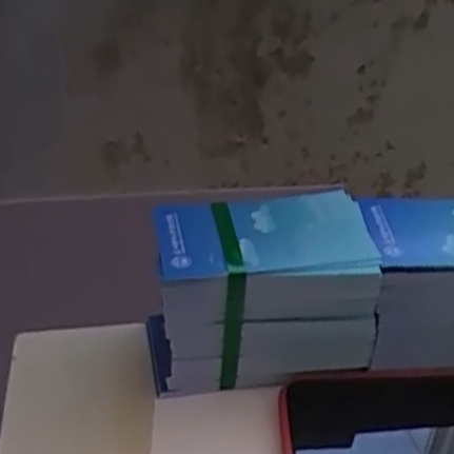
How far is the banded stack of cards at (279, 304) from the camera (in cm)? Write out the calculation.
Endpoints: (159, 285), (381, 285)
Real size ≈ 15.0 cm
Apparent size = 381 − 159 = 222 px
Focal length ≈ 730 px
Depth = focal length × real size / apparent size = 730 × 15.0 / 222 = 49.3 cm
